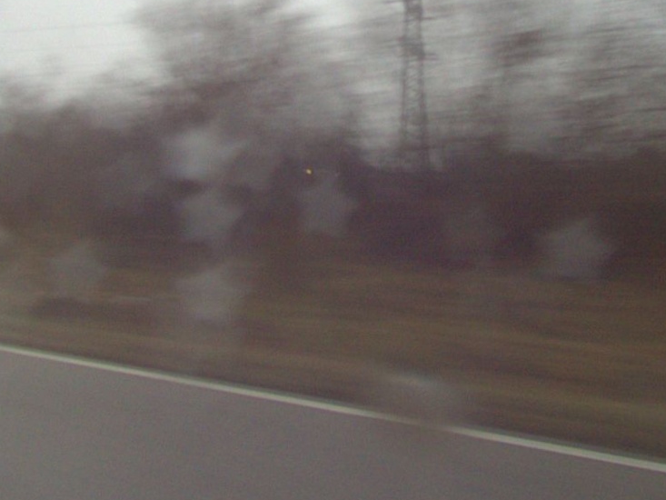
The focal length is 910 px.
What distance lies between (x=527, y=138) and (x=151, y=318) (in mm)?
5158

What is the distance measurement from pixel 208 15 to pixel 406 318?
9.06 m

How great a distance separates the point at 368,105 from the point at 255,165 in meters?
1.79

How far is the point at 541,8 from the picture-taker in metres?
11.9

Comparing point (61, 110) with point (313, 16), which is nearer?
point (313, 16)

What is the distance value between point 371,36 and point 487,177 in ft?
9.31

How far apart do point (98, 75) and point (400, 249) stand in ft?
34.1

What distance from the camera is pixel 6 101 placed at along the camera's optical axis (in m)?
18.7

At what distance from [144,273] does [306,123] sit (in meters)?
3.18

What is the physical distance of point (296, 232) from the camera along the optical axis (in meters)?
12.4

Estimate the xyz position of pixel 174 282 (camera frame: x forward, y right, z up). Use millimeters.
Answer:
(12450, -2200, -434)

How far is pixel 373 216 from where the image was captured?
1203 cm

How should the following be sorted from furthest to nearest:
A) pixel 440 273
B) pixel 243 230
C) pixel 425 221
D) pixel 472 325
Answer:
pixel 243 230 → pixel 425 221 → pixel 440 273 → pixel 472 325

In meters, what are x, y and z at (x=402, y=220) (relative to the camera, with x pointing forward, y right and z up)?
(11.39, 0.85, 0.36)

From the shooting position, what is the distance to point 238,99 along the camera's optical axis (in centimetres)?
1375

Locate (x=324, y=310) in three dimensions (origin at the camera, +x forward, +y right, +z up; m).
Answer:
(10.57, -0.11, -0.67)

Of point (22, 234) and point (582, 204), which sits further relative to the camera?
point (22, 234)

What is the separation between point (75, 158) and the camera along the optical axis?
15.3 meters

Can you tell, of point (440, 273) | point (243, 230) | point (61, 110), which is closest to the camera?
point (440, 273)

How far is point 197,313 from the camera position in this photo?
1136 cm

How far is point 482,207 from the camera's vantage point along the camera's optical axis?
1092 cm

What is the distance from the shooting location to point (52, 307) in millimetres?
12902

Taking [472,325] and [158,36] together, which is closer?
[472,325]
